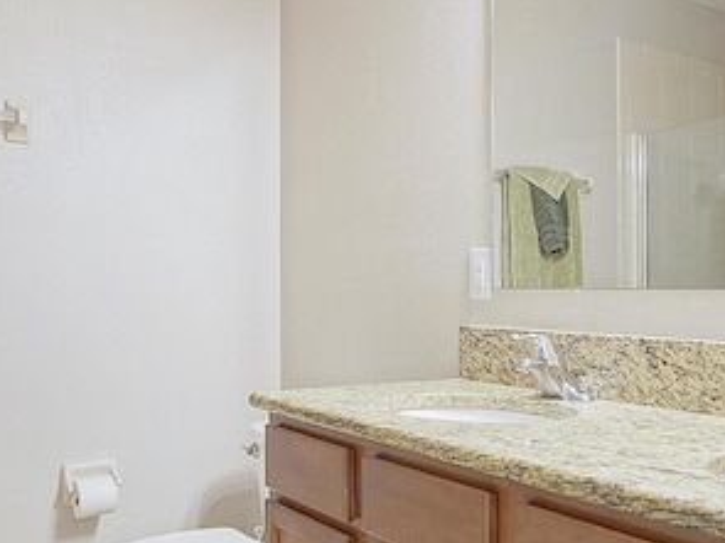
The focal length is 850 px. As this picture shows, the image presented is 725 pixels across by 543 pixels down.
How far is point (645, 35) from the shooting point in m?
1.70

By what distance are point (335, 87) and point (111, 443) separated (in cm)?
129

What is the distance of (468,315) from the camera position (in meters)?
2.12

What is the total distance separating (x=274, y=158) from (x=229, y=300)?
1.68 ft

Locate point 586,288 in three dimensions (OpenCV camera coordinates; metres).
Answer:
(0.49, 0.04, 1.82)

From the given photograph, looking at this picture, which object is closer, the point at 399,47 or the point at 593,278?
the point at 593,278

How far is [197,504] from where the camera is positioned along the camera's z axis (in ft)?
9.20

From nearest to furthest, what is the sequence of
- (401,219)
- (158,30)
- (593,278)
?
(593,278) < (401,219) < (158,30)

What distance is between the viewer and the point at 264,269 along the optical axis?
2938mm

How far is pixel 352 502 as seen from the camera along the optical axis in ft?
4.79

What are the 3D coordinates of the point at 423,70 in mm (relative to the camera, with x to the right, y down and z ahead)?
(170, -540, 2272)

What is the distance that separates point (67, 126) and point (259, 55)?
0.69 meters

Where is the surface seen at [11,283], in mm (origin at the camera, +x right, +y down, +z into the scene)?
(-983, 36, 2530)

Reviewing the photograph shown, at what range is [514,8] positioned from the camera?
2001 millimetres

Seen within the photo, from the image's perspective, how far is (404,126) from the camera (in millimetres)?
2344

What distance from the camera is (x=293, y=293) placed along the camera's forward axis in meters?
2.87

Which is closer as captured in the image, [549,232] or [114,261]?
[549,232]

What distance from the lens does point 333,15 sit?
2.68 m

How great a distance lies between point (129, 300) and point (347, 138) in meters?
0.84

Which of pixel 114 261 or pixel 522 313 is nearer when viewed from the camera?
pixel 522 313

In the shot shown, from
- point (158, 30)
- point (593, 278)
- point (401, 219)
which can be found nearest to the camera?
point (593, 278)

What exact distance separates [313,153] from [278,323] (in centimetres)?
60

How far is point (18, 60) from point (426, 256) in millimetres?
1309
